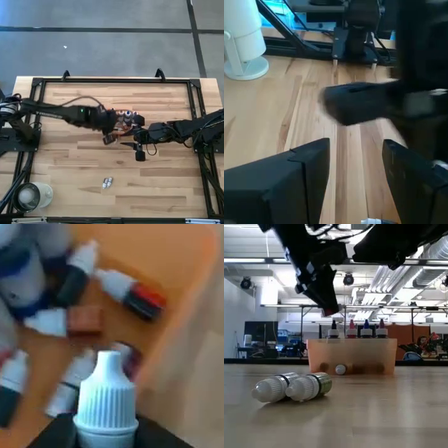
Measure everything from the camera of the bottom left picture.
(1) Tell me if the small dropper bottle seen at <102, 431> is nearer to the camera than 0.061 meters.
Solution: No
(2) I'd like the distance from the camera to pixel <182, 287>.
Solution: 0.254 meters
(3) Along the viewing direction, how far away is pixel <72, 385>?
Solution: 0.213 meters
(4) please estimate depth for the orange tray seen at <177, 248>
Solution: 0.263 meters
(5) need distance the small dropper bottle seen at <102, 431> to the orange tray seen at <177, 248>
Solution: 0.199 meters
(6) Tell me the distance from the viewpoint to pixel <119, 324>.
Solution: 0.244 meters
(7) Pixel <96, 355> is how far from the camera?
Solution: 0.225 meters
